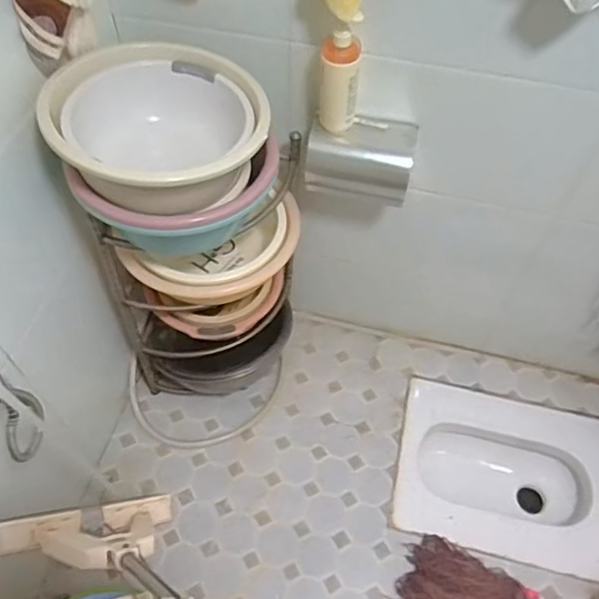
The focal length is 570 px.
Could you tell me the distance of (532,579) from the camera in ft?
4.26

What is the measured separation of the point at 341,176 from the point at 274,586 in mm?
906

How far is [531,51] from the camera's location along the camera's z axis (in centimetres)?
93.4

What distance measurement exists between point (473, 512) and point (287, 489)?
18.13 inches

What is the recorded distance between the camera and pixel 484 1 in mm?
913

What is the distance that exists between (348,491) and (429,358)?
452 mm

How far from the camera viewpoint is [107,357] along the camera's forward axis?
1.29m

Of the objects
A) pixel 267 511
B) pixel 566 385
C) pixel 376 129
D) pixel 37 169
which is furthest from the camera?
pixel 566 385

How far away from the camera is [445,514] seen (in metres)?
1.38

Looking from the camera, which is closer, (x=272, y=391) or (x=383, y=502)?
(x=383, y=502)

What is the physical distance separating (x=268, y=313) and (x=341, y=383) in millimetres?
335

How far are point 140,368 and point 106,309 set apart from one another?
259 millimetres

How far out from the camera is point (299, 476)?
1.42m

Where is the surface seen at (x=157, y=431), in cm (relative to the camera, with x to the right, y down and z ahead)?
(-36.8, 34.2, 147.0)

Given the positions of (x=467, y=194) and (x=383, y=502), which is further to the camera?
(x=383, y=502)

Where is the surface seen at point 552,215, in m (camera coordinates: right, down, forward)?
(0.553, -0.183, 1.239)

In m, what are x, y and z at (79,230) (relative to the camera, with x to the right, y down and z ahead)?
(-0.419, -0.132, 1.076)

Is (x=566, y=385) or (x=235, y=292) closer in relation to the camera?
(x=235, y=292)

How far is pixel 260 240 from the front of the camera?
1.26 m

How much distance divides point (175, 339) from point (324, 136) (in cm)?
68.9

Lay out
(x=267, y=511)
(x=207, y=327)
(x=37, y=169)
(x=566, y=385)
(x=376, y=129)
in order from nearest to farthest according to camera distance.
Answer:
(x=37, y=169) < (x=376, y=129) < (x=207, y=327) < (x=267, y=511) < (x=566, y=385)

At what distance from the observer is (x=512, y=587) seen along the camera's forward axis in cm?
124.9

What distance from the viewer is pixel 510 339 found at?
1.55 m
